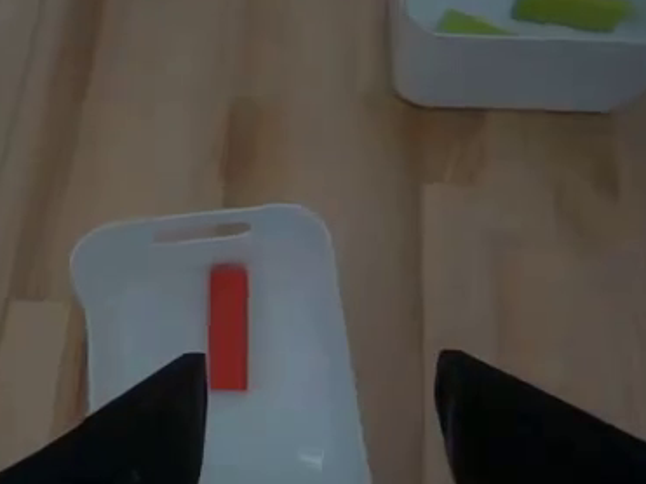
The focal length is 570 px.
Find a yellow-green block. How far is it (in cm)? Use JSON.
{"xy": [585, 9], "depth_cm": 43.1}
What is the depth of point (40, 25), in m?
0.45
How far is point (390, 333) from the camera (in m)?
0.37
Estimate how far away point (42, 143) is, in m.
0.41
